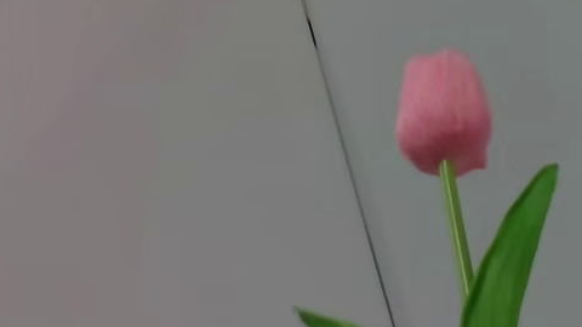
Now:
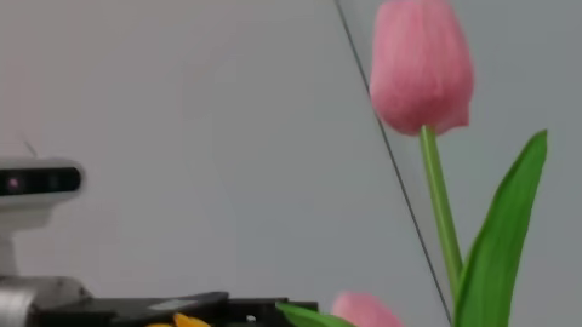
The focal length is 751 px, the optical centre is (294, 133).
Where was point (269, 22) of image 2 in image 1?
[304, 275]
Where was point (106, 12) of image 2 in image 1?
[144, 260]
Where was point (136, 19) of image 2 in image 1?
[172, 268]
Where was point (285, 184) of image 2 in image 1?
out of view
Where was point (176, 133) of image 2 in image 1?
out of view
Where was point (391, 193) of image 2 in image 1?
out of view
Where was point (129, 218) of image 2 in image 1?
out of view
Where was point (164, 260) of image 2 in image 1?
out of view
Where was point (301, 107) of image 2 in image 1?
out of view
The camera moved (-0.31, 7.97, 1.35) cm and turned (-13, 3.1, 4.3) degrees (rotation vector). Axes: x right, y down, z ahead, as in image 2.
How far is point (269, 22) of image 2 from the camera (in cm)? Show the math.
Match in image 1: (304, 275)
Lens distortion: small
Corrected for the turn = (304, 275) rotated by (13, -3.1, -4.3) degrees = (267, 103)
Parallax in y = 103 - 22 = 81 px
Pixels from centre = 103 - 133 = -30 px
Depth = (focal length × move down - pixels from centre × move ahead) / parallax = (751 × 7.97 - (-30) × 1.35) / 81 = (5985.47 - (-40.5)) / 81 = 6025.97 / 81 = 74.4 cm
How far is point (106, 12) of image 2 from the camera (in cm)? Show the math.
Match in image 1: (144, 260)
Lens distortion: small
Corrected for the turn = (144, 260) rotated by (13, -3.1, -4.3) degrees = (107, 101)
Parallax in y = 101 - 12 = 89 px
Pixels from centre = 101 - 133 = -32 px
Depth = (focal length × move down - pixels from centre × move ahead) / parallax = (751 × 7.97 - (-32) × 1.35) / 89 = (5985.47 - (-43.2)) / 89 = 6028.67 / 89 = 67.7 cm
